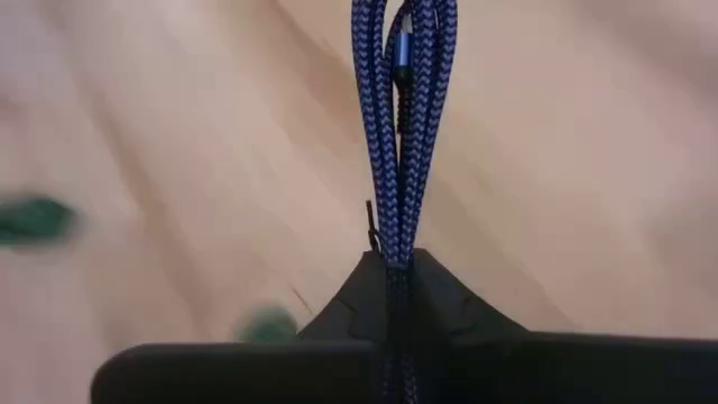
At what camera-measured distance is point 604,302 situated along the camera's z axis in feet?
0.47

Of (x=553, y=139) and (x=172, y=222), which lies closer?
(x=553, y=139)

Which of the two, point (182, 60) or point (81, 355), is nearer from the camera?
point (81, 355)

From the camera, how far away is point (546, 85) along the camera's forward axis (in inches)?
6.75

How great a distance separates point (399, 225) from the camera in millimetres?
99

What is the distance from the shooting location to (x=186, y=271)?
18.5cm

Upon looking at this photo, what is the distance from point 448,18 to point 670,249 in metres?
0.13

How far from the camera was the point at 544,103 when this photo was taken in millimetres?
169

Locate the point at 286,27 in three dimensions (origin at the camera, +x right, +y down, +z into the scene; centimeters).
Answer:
(-4.1, -10.4, 21.3)

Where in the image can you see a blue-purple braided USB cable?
[401,101]

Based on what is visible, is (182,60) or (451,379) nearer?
(451,379)

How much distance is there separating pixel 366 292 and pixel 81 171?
8.76 inches

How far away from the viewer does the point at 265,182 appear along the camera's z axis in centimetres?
18.9

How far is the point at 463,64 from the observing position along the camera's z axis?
0.601 ft

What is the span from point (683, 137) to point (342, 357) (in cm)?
19.0

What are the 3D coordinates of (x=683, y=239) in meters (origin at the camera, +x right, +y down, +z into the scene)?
(0.131, 0.014, 0.144)

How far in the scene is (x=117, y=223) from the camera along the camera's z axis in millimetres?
202

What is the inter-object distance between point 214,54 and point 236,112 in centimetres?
4.6
